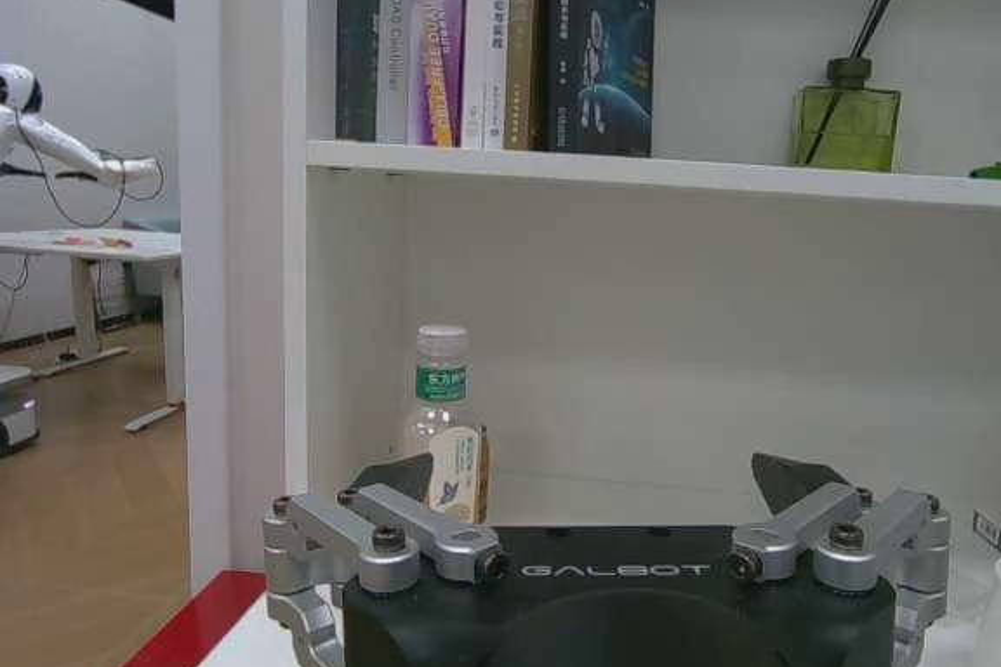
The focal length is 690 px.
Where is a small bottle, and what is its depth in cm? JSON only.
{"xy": [847, 122], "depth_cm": 62.8}
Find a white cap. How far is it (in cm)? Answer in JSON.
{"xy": [438, 339], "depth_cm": 52.3}
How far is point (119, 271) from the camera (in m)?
4.371
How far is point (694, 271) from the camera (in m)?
0.701
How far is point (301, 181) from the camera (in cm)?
48.6
